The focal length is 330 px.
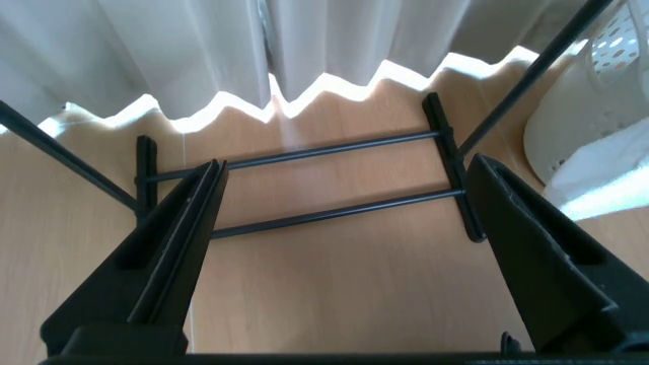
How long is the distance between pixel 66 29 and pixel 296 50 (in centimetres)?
43.0

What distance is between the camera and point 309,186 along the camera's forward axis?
2.646 feet

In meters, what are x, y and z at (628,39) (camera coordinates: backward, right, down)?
(-0.535, 0.496, -0.231)

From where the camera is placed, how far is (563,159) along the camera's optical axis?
726 millimetres

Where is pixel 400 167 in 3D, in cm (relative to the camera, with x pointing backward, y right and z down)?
(-83.0, 19.6, -3.6)

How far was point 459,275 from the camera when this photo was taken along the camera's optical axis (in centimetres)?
72.9

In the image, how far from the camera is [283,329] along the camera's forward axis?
2.230 ft

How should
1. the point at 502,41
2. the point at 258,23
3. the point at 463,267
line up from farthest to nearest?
the point at 502,41 → the point at 463,267 → the point at 258,23

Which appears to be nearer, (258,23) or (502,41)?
(258,23)

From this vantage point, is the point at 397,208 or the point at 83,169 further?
the point at 397,208

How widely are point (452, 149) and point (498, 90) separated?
283 mm

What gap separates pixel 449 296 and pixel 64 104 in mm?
1033

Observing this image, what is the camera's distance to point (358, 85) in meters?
0.891

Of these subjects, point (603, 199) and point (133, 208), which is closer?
point (603, 199)

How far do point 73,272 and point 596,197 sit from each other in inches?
40.28

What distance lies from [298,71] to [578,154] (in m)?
0.585

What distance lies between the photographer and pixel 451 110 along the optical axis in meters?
0.910

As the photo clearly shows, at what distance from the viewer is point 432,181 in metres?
0.815

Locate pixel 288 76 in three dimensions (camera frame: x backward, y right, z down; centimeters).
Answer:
(-78.0, -7.7, -24.8)

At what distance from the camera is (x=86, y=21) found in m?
0.599

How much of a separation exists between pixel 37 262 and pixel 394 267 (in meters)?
0.786

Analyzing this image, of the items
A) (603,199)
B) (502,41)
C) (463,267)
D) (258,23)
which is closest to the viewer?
(603,199)

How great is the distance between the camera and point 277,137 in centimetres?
86.2
